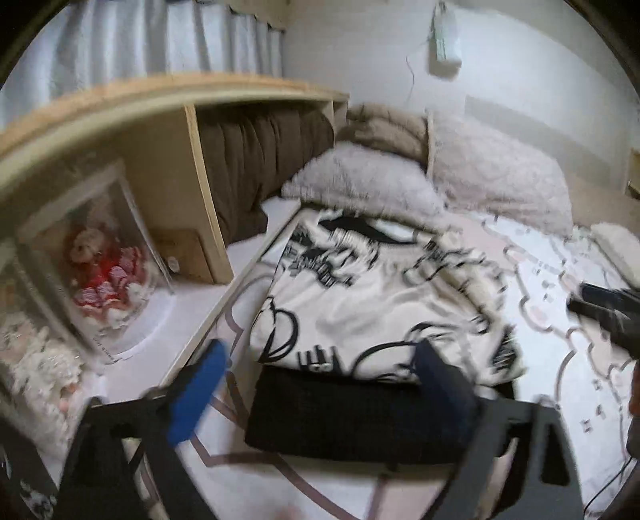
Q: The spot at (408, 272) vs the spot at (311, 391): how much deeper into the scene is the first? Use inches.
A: 2.8
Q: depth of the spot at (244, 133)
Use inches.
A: 14.1
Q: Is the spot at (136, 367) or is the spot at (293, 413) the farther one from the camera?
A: spot at (136, 367)
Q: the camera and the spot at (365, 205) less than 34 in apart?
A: Yes.
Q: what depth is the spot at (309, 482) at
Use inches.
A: 6.2
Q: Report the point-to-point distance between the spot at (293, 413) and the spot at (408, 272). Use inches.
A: 6.5
